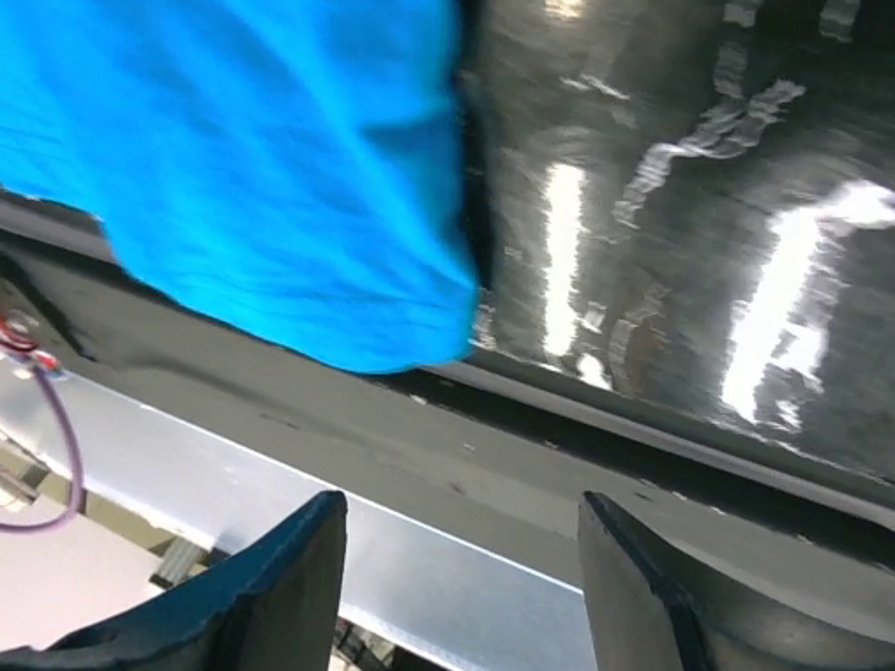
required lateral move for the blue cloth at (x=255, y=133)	left
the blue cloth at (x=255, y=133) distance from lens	6 inches
